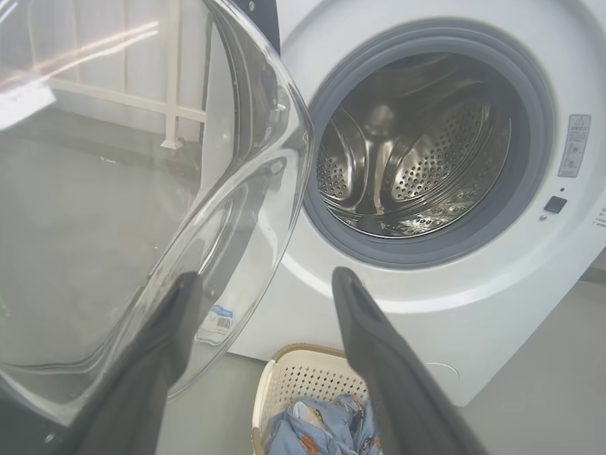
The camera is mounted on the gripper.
**The spot at pixel (544, 123) and the spot at pixel (362, 237): which one is nearer to the camera?**
the spot at pixel (544, 123)

**please estimate depth for the spot at pixel (278, 330)
Give it in inches. Roughly is fine.**
It's about 24 inches away.

**How far from the spot at pixel (483, 419) is the spot at pixel (544, 123)? Give it in inches. Roughly is fine.**
23 inches

**depth of the spot at pixel (560, 247)
Give it in inches. Roughly is fine.**
19 inches, roughly.

**At what distance from the camera does the spot at pixel (483, 419) appear? Give it in inches. Roughly is fine.**
Roughly 27 inches from the viewpoint.

**Of the spot at pixel (319, 378) and the spot at pixel (593, 239), which one is farther from the camera?**
the spot at pixel (319, 378)

**What's the spatial distance between the spot at pixel (593, 239) and the spot at pixel (278, 330)? Give it in inches. Roughly is fine.**
That's roughly 19 inches.

